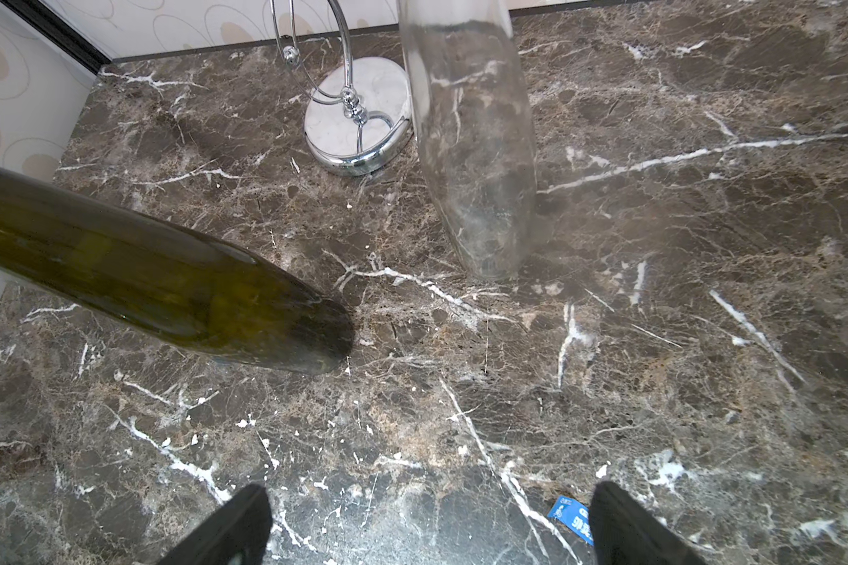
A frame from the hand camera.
1. Moving forward 80 mm along where it's aimed, does the hand stay short of the blue label at <570, 510>?
yes
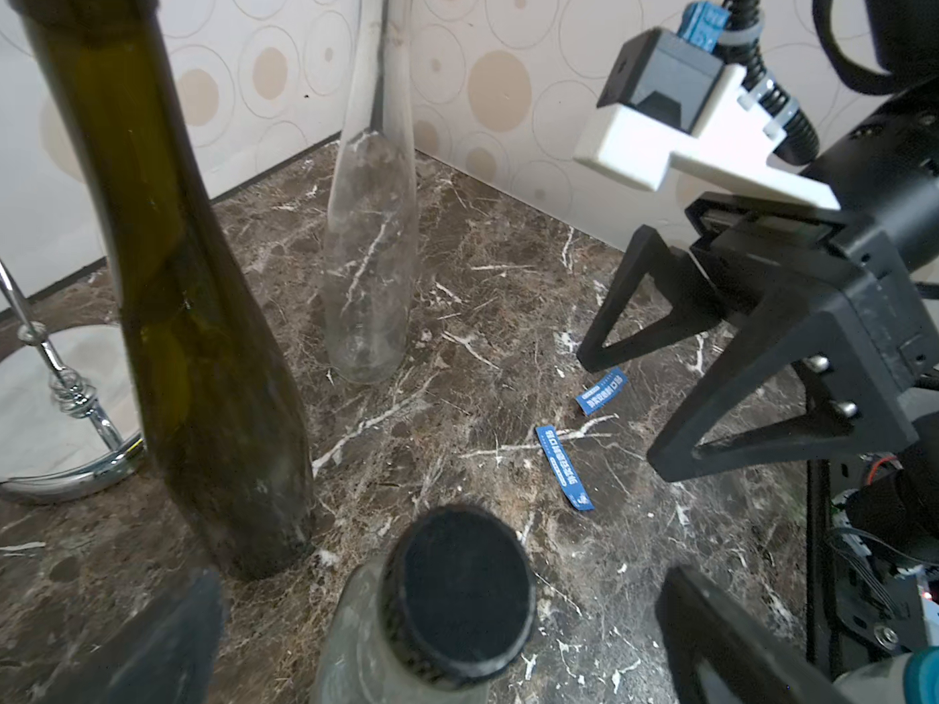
2. Moving forward 200 mm along where it's aimed, does the hand stay short of the corked green bottle at <223, 424>?
no
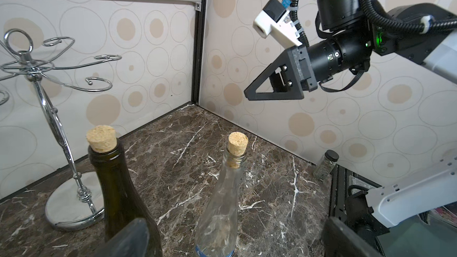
3. Moving forward 52 mm along where it's aimed, does the hand stay short of the cork at <101, 136>?
yes
